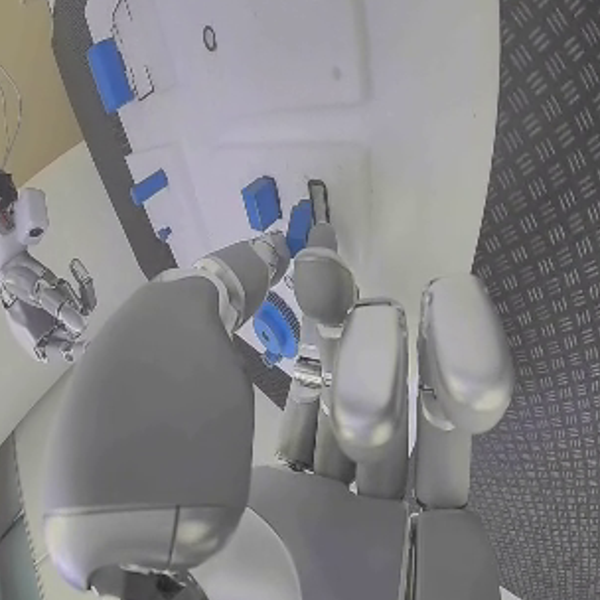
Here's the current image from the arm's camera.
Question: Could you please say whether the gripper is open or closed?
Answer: The hand is partly closed, with its thumb and index finger brought near each other.

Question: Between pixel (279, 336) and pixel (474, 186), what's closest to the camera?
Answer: pixel (474, 186)

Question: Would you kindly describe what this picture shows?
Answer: A grey robotic hand reaches over a white surface with several blue parts on it, including a gear, while another robotic hand is visible at the left.

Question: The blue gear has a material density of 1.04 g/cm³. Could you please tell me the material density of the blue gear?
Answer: 1.04 g/cm³

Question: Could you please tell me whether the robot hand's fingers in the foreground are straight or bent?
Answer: Bent

